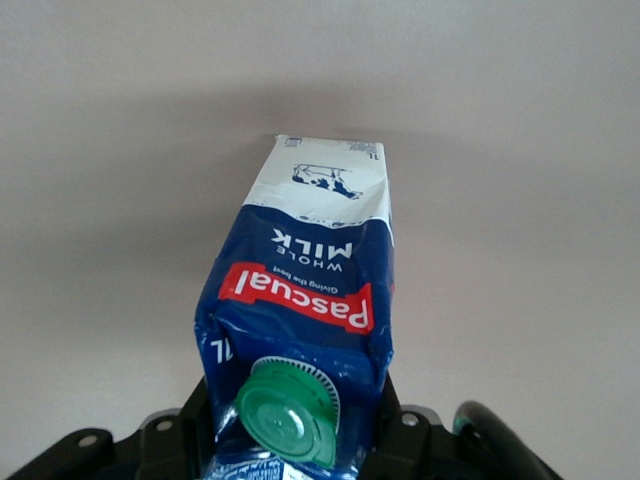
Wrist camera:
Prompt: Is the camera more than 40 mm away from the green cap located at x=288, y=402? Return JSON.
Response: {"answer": true}

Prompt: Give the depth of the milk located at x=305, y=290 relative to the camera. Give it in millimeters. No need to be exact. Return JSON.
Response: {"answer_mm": 123}

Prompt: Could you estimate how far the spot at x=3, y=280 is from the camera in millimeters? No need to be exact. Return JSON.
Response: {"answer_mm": 393}

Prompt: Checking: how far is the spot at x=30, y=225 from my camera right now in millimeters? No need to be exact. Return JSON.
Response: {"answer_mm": 363}

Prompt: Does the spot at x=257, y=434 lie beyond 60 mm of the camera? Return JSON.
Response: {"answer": true}

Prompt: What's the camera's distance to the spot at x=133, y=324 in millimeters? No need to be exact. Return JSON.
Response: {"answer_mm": 415}

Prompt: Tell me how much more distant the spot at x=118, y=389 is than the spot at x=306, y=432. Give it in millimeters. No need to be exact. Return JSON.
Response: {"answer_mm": 355}

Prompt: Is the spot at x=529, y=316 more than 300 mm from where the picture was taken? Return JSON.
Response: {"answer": true}

